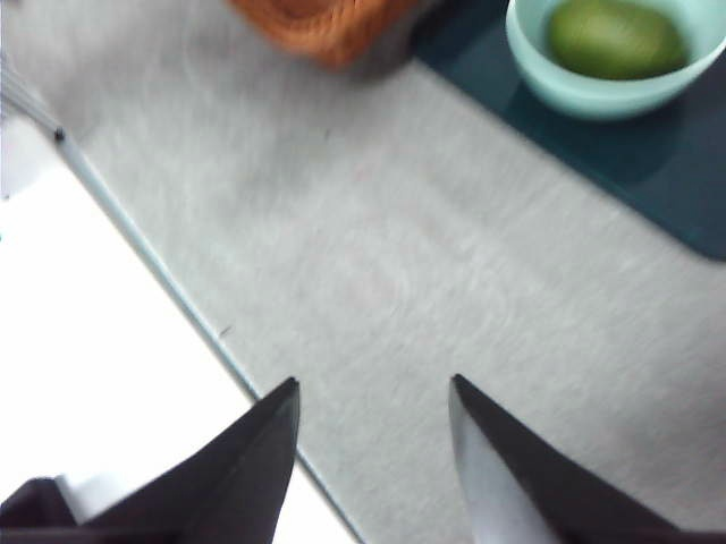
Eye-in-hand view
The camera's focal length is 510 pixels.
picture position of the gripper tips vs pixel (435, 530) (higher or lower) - higher
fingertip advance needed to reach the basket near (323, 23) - 254 millimetres
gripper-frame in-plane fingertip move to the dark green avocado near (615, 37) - 136 millimetres right; 90 millimetres up
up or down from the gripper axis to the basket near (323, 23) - up
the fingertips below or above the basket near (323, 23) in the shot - below
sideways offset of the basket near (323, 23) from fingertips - 31 millimetres left
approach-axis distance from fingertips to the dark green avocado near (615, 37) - 211 millimetres
